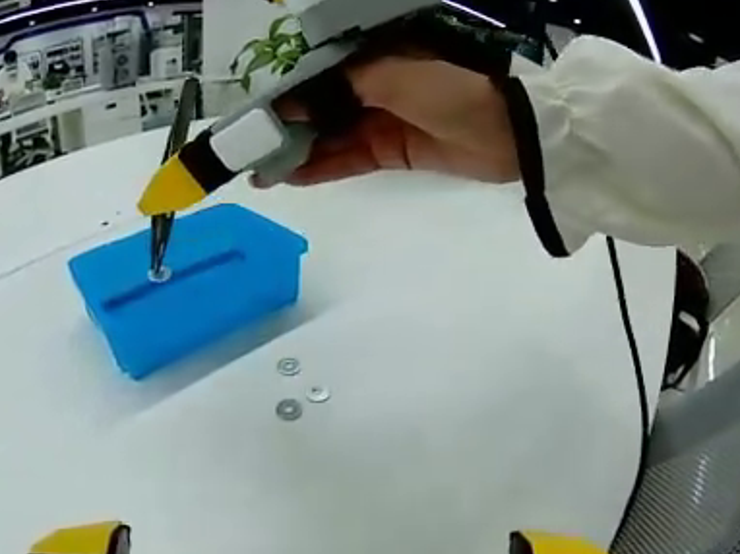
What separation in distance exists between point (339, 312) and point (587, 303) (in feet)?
0.881

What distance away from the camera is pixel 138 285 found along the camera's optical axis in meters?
0.313

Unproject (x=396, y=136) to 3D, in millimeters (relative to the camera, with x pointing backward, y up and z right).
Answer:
(-206, 74, 15)

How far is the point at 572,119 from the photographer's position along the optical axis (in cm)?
16.1

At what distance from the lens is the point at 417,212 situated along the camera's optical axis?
1.733 ft

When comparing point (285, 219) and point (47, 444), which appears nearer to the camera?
point (47, 444)

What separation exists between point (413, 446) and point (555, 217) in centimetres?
15.1

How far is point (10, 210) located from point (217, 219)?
17.86 inches

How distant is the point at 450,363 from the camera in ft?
0.964

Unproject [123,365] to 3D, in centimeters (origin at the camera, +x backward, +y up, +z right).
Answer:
(-22.7, -5.5, -16.1)

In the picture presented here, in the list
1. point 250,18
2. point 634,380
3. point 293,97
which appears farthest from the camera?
point 250,18

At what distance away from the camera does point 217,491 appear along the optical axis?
18.4 cm

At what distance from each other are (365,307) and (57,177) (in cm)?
67.2

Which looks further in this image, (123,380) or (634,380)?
(634,380)

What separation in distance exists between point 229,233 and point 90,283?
0.469 feet

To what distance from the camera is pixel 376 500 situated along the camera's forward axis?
19.4 centimetres

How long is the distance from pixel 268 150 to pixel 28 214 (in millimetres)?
560

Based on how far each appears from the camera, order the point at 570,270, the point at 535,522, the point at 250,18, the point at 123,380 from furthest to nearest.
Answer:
the point at 250,18 > the point at 570,270 > the point at 123,380 > the point at 535,522

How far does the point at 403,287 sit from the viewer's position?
370 mm

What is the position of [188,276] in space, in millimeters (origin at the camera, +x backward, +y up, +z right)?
(-341, 3, -161)

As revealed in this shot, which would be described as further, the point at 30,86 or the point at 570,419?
the point at 30,86

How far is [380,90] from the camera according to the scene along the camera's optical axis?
16.1 centimetres

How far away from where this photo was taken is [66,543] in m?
0.064
